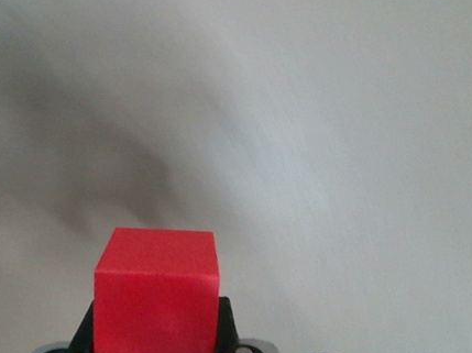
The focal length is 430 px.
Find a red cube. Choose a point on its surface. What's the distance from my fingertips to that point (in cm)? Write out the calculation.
Where the fingertips would meet: at (160, 320), depth ~ 16.4 cm
Red cube: at (157, 276), depth ~ 11.6 cm
Ahead = object depth - fingertip depth = 11.6 - 16.4 = -4.8 cm
Right of the fingertips ~ 0.2 cm
Down from the fingertips ~ -3.0 cm
Total distance = sqrt(ahead**2 + right**2 + down**2) = sqrt((-4.8)**2 + 0.2**2 + (-3.0)**2) = 5.7 cm
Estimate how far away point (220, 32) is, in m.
0.213
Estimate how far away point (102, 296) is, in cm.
11.7
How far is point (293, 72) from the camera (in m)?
0.216
